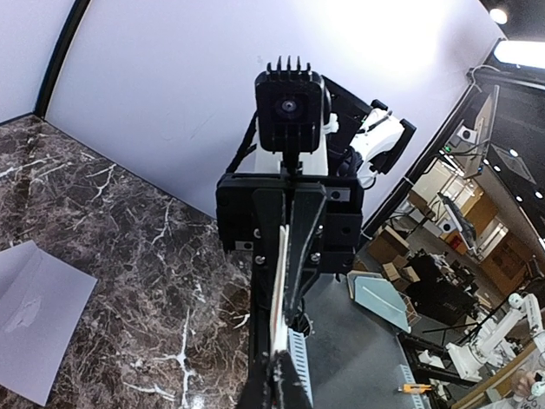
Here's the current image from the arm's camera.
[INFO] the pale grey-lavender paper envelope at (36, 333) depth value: 26.1 centimetres
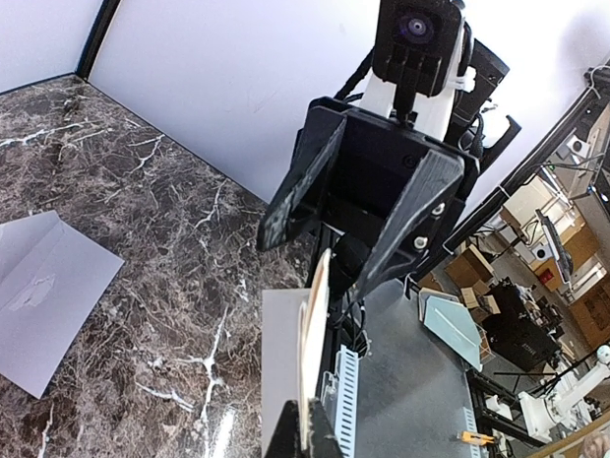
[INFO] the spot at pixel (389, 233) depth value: 12.7 centimetres
